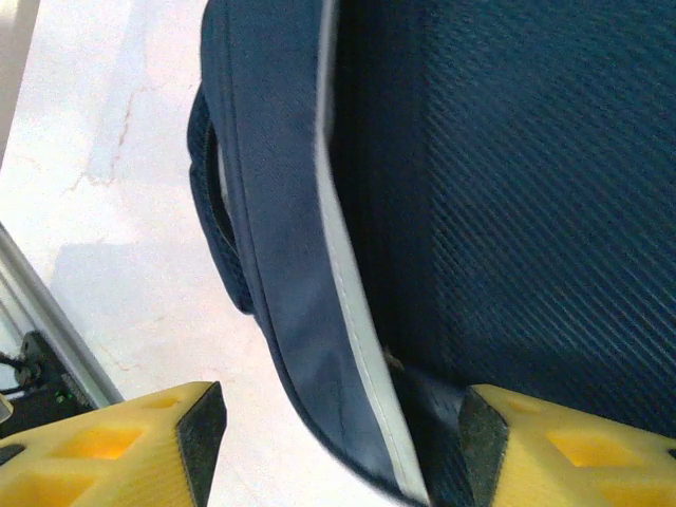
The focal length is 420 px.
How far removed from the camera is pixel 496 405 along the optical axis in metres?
0.078

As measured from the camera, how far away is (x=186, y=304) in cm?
32.0

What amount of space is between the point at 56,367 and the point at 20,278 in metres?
0.127

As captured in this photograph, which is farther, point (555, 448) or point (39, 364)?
point (39, 364)

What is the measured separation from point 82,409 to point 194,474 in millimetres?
406

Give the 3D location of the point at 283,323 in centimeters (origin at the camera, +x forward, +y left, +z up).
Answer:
(13.9, 1.8, -2.4)

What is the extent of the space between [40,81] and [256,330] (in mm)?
372

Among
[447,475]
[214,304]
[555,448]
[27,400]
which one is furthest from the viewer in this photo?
[27,400]

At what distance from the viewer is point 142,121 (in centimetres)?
34.1

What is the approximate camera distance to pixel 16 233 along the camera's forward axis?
0.469 meters

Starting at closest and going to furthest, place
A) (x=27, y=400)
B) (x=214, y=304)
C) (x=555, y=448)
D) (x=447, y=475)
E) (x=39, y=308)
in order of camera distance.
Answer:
(x=555, y=448)
(x=447, y=475)
(x=214, y=304)
(x=27, y=400)
(x=39, y=308)

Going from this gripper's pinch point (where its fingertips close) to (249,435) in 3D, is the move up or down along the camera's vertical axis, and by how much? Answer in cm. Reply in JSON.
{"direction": "down", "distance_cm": 9.4}

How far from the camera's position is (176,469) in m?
0.070

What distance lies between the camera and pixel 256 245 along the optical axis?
0.464 ft

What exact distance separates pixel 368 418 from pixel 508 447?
0.051m

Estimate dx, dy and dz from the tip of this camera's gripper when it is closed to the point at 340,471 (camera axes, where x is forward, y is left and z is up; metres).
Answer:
(0.158, -0.001, -0.100)

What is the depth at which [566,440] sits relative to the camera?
70 millimetres

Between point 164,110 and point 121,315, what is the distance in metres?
0.181

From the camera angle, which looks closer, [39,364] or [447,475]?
[447,475]

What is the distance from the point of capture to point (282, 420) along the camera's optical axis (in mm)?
274

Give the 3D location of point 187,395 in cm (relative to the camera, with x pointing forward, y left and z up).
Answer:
(8.1, 2.9, -2.8)

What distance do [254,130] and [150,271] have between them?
0.251 meters

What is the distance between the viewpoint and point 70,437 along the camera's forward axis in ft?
0.216

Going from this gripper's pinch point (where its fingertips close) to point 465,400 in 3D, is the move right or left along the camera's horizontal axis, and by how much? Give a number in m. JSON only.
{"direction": "right", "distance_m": 0.027}

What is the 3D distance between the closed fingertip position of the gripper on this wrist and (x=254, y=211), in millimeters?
71

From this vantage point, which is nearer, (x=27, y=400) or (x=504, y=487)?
(x=504, y=487)

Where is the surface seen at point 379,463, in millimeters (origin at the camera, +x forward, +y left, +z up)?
(116, -12, -59)
